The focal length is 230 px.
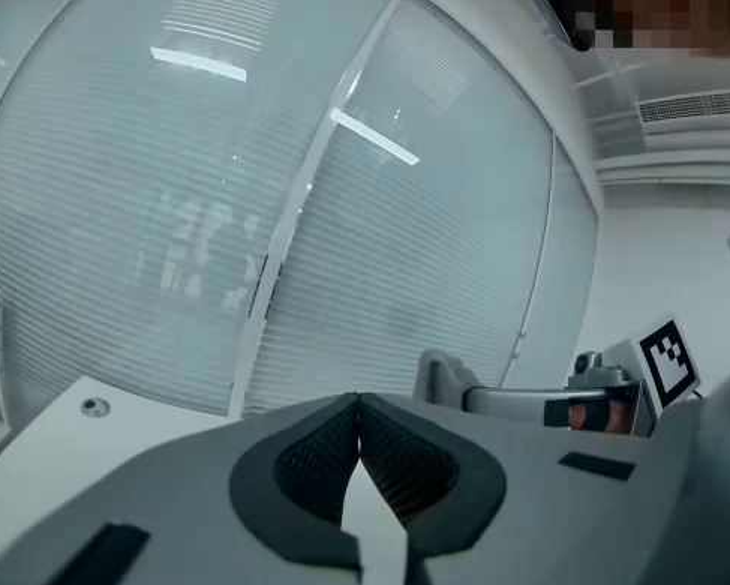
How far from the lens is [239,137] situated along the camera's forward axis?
1.280 ft

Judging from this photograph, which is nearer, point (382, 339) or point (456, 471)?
point (456, 471)

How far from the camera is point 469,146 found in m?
0.66

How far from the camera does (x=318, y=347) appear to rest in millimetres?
556

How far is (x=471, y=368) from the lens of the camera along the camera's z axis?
0.82 meters

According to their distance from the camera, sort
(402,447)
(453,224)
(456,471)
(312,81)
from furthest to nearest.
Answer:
(453,224) → (312,81) → (402,447) → (456,471)

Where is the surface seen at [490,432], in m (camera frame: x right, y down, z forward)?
(0.041, 0.045, 0.061)

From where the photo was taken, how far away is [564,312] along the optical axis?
1.15 m

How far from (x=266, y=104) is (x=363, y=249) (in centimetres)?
42.3

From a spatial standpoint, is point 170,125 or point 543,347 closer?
point 170,125

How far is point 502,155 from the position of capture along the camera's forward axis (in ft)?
2.39

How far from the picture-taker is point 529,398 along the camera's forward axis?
0.13m

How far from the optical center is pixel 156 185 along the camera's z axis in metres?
0.34

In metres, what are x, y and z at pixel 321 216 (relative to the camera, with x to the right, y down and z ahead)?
(-0.101, -0.177, 0.505)

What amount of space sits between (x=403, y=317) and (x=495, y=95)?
986 mm

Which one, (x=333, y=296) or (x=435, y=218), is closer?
(x=333, y=296)

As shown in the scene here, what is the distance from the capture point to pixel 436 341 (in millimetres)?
715

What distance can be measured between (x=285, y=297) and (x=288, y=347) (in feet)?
0.40

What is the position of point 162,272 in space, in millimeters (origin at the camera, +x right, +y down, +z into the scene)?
(-426, -40, 376)

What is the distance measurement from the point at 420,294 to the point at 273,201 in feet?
1.52

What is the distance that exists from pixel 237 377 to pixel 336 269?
0.35 m

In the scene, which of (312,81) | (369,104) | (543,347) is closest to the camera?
(312,81)

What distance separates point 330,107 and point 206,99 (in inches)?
11.54
